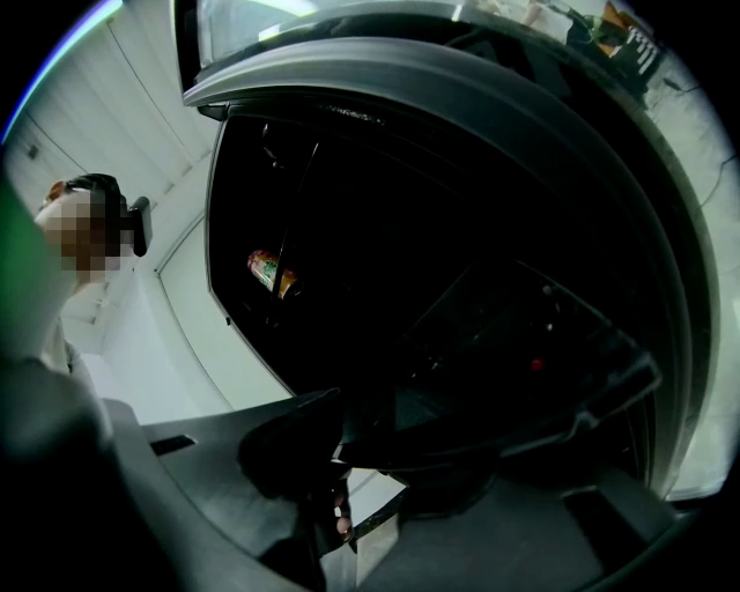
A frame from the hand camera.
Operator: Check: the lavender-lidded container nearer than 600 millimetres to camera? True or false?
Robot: The camera can't see the lavender-lidded container from here.
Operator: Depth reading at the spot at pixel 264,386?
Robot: 805 millimetres
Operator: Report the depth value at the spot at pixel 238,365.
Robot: 838 millimetres
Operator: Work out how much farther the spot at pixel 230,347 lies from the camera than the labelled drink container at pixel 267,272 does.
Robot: 587 millimetres
